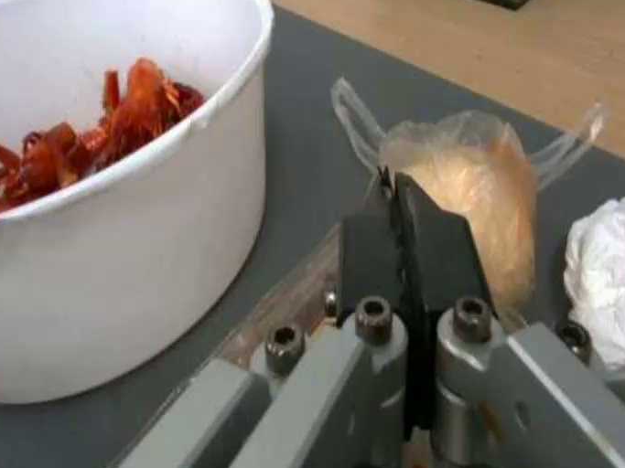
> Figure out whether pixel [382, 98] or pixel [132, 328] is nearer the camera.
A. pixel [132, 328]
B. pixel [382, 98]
A
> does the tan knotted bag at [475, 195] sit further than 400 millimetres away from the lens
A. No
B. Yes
A
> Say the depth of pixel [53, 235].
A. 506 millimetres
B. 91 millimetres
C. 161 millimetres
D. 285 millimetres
C
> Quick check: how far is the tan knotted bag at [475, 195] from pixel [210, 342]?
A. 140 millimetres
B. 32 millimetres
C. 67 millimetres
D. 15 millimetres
A
